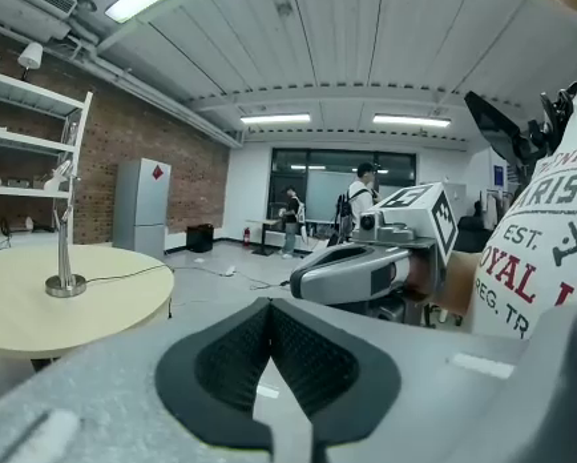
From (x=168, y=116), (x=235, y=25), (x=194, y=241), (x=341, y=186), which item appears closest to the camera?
(x=235, y=25)

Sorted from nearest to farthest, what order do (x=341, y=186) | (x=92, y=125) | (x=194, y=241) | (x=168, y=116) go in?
(x=92, y=125) → (x=168, y=116) → (x=194, y=241) → (x=341, y=186)

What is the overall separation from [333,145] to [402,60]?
9.216ft

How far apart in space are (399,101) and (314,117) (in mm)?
1706

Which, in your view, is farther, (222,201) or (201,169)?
(222,201)

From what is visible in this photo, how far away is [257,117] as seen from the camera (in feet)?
9.344

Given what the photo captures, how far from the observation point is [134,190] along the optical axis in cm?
190.9

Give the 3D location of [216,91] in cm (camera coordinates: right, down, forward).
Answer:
(-111.8, -222.0, 255.8)

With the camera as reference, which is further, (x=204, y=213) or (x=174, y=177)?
(x=204, y=213)

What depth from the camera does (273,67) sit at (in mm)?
1977

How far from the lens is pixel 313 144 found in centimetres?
443.3

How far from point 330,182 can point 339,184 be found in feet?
0.731

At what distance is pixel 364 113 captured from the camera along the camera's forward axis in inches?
121.99

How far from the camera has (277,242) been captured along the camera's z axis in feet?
15.537

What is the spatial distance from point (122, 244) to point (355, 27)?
3522 mm

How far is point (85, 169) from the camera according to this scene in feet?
5.141

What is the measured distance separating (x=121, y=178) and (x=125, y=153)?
1.418 feet

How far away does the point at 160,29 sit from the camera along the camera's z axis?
116.4cm

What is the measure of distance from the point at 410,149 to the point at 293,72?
10.658ft

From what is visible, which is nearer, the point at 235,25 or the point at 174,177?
the point at 235,25

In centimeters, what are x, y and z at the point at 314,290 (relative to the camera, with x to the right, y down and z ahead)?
(1.9, 4.3, 14.3)

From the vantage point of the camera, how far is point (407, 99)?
7.031 feet

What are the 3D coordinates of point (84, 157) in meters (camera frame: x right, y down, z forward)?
(-2.348, -0.788, 1.509)
